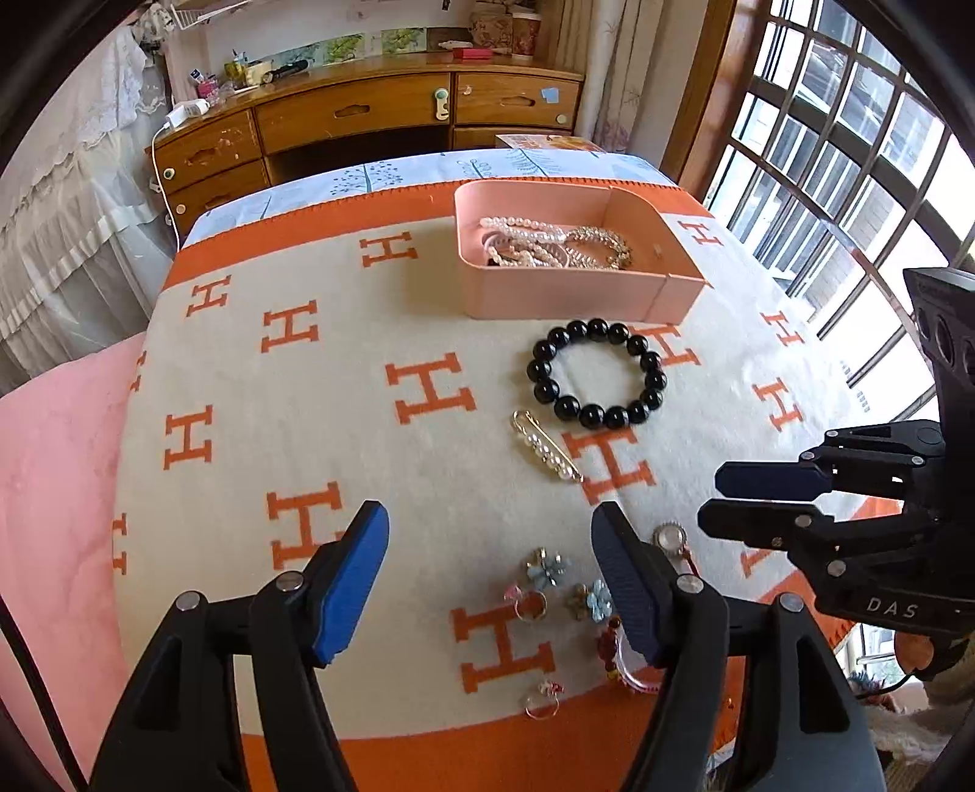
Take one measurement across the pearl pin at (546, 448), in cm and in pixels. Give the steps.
True span ≈ 5.5 cm
Endpoints: (514, 411), (575, 482)
Span in the image = sqrt((575 - 514)^2 + (482 - 411)^2) = 94 px
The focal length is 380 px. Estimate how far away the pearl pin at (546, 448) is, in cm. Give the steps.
Distance = focal length * true span / span in the image = 380 * 5.5 / 94 = 22.2 cm
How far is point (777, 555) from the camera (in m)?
0.179
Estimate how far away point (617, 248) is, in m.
0.286
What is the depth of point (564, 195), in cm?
29.4
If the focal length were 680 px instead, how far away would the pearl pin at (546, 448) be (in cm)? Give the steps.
Distance = focal length * true span / span in the image = 680 * 5.5 / 94 = 39.8 cm
